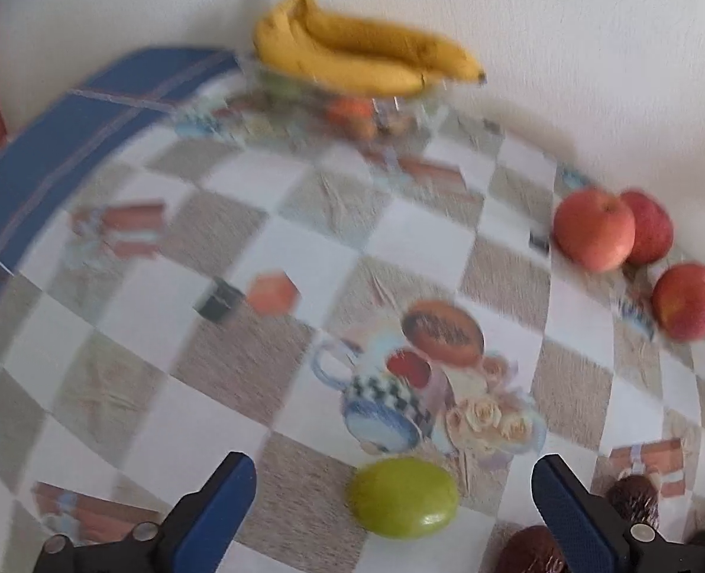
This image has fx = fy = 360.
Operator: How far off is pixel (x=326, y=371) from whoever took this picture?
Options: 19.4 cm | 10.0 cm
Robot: 19.4 cm
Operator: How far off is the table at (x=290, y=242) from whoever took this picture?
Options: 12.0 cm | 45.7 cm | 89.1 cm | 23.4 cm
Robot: 23.4 cm
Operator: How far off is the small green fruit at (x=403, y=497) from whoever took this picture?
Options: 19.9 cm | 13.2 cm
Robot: 13.2 cm
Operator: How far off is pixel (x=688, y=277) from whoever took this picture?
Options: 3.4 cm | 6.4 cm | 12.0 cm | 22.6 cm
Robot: 22.6 cm
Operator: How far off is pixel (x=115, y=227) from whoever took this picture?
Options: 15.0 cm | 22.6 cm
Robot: 22.6 cm
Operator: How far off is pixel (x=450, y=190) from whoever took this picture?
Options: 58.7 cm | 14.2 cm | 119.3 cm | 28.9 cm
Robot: 28.9 cm
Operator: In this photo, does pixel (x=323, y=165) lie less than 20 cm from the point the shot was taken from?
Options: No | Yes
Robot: No
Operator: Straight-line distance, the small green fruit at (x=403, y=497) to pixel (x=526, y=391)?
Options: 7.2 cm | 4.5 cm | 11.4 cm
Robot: 11.4 cm
